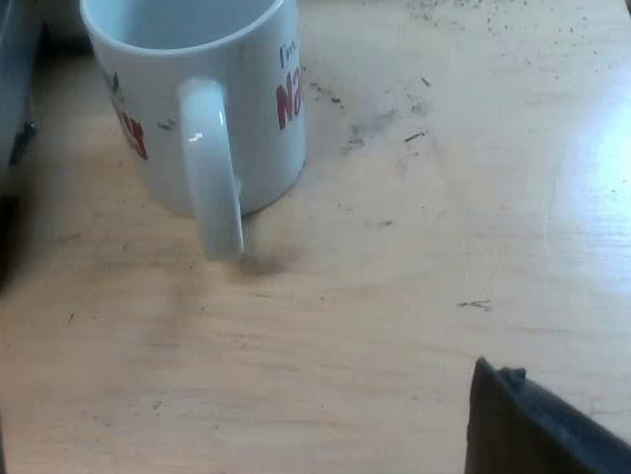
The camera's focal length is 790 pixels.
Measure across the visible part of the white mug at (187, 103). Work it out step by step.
Actual span: about 7.8 cm
Edges: (115, 109), (303, 94)
Span in pixels = sqrt((303 - 115)^2 + (109 - 94)^2) = 189 px
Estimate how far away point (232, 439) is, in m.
0.291
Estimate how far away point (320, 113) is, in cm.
38.2
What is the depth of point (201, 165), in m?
0.278
